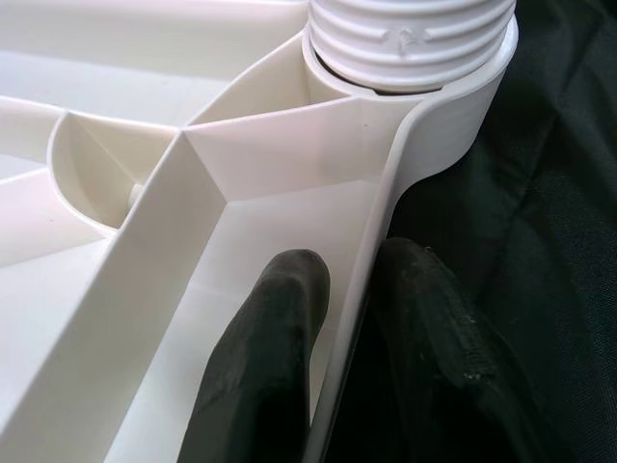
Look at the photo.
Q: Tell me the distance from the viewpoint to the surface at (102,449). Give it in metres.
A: 0.11 metres
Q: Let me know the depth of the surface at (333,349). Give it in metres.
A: 0.07 metres
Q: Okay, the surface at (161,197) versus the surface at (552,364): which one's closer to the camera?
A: the surface at (552,364)
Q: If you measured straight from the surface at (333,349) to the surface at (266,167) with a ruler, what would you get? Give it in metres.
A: 0.08 metres
